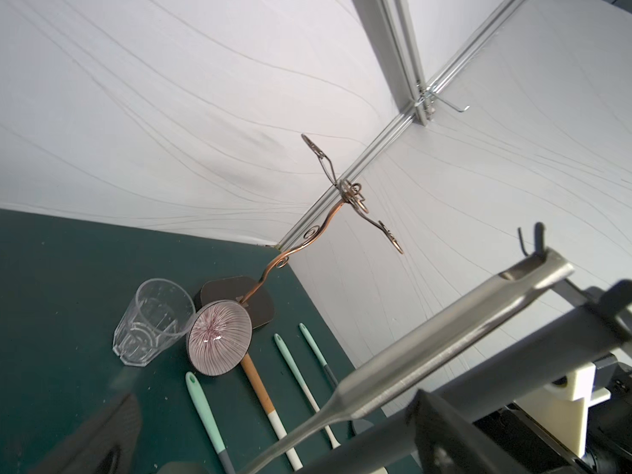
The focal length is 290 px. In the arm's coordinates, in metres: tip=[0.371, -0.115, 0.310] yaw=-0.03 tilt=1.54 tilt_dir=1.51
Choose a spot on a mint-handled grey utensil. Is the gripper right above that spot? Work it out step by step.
Mint-handled grey utensil: pixel (196, 392)
Going straight down, the gripper lands: below the picture
Offset right in the picture ≈ 0.096 m
Offset up in the picture ≈ 0.201 m
Picture right, in the arm's axes = (cos(yaw), sin(yaw)) = (cos(-0.03), sin(-0.03)) = (1.000, -0.030)
Picture up, in the arm's axes = (-sin(yaw), cos(yaw)) = (0.030, 1.000)
Move = offset right × picture right + offset up × picture up = 0.096 × (1.000, -0.030) + 0.201 × (0.030, 1.000) = (0.102, 0.198) m
New position = tip + move = (0.371, -0.115) + (0.102, 0.198) = (0.473, 0.083) m
Distance to move = √(0.102² + 0.198²) = 0.223 m
Lined up (within 0.02 m)? 0.223 ≥ 0.02, so no
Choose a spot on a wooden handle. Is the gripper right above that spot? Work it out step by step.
Wooden handle: pixel (247, 364)
Going straight down, the gripper lands: below the picture
Offset right in the picture ≈ 0.174 m
Offset up in the picture ≈ 0.284 m
Picture right, in the arm's axes = (cos(yaw), sin(yaw)) = (cos(-0.03), sin(-0.03)) = (1.000, -0.030)
Picture up, in the arm's axes = (-sin(yaw), cos(yaw)) = (0.030, 1.000)
Move = offset right × picture right + offset up × picture up = 0.174 × (1.000, -0.030) + 0.284 × (0.030, 1.000) = (0.183, 0.279) m
New position = tip + move = (0.371, -0.115) + (0.183, 0.279) = (0.554, 0.164) m
Distance to move = √(0.183² + 0.279²) = 0.334 m
Lined up (within 0.02 m)? 0.334 ≥ 0.02, so no
